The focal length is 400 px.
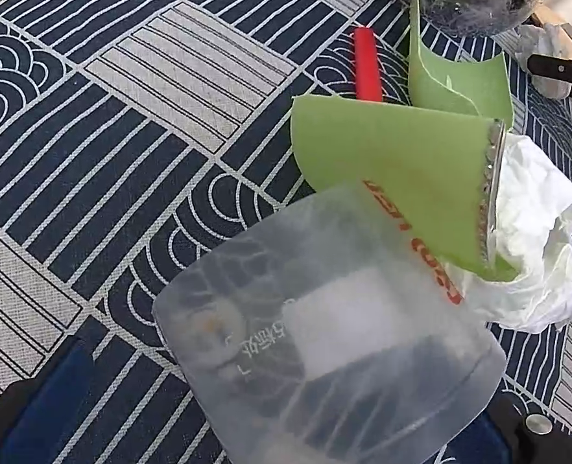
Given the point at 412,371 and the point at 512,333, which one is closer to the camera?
the point at 412,371

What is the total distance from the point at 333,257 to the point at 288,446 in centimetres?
3.9

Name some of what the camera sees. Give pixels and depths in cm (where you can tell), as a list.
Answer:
- clear plastic cup (331, 376)
- white tissue (538, 234): 10.7 cm
- blue patterned tablecloth (26, 169): 12.3 cm
- red stick (366, 72): 18.3 cm

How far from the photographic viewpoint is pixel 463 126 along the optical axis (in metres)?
0.086

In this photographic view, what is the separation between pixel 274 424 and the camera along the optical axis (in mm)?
73

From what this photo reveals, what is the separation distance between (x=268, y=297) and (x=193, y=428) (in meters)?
0.071

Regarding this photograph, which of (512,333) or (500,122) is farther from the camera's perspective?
(512,333)

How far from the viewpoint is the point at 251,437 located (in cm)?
7.5

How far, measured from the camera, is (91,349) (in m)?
0.113

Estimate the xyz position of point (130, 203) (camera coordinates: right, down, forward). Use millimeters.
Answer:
(-55, -10, 135)

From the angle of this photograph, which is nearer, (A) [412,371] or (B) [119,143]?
(A) [412,371]

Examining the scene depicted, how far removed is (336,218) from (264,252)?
0.054 feet

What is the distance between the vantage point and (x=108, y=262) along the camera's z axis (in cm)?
12.5

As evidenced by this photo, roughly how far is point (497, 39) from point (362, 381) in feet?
1.235

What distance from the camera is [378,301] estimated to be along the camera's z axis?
0.247ft

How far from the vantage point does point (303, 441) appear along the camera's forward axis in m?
0.071

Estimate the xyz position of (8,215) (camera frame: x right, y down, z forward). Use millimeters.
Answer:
(-97, -6, 116)

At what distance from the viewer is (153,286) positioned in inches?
5.05
